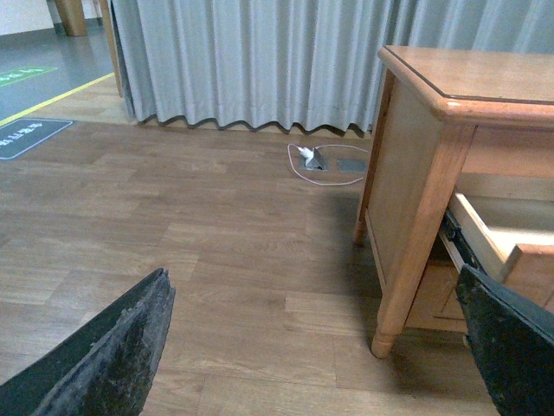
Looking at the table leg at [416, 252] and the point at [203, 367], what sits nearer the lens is the table leg at [416, 252].
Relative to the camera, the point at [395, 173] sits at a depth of 63.0 cm.
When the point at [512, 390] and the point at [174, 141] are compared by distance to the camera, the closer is the point at [512, 390].
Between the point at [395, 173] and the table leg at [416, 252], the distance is 17.7 cm.
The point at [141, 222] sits 104.7 cm from the camera.
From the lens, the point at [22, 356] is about 66.9 cm away.
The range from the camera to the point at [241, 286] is 84.8 cm.
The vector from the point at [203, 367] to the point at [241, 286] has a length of 22.8 cm.
